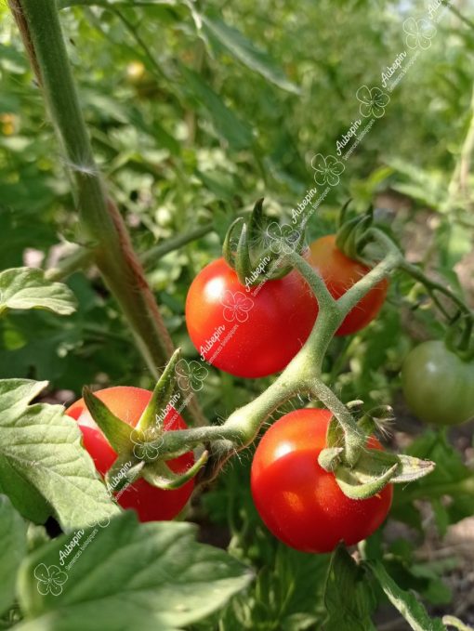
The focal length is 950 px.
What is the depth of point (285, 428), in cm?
22.2
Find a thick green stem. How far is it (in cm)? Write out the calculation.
Location: (291, 377)
Endpoints: (204, 478), (399, 253)
Size in the image = √((399 − 204)² + (478 − 253)²) = 298 px
Physical size ≈ 6.4 cm
Distance = focal length × physical size ÷ size in the image = 950 × 6.4 ÷ 298 = 20.4 cm
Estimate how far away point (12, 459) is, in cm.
19.2
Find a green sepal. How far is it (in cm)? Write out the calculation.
Location: (379, 472)
Endpoints: (335, 480), (432, 462)
Size in the image = √((432 − 335)² + (480 − 462)²) = 99 px
Physical size ≈ 2.1 cm
Distance = focal length × physical size ÷ size in the image = 950 × 2.1 ÷ 99 = 20.2 cm
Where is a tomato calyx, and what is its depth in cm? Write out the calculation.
Location: (142, 438)
Endpoints: (148, 482), (176, 350)
Size in the image = √((176 − 148)² + (482 − 350)²) = 135 px
Physical size ≈ 2.8 cm
Distance = focal length × physical size ÷ size in the image = 950 × 2.8 ÷ 135 = 19.7 cm
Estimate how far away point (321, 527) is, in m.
0.215
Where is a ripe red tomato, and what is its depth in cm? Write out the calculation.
Location: (309, 487)
Endpoints: (269, 427), (349, 545)
Size in the image = √((349 − 269)² + (545 − 427)²) = 143 px
Physical size ≈ 3.3 cm
Distance = focal length × physical size ÷ size in the image = 950 × 3.3 ÷ 143 = 21.9 cm
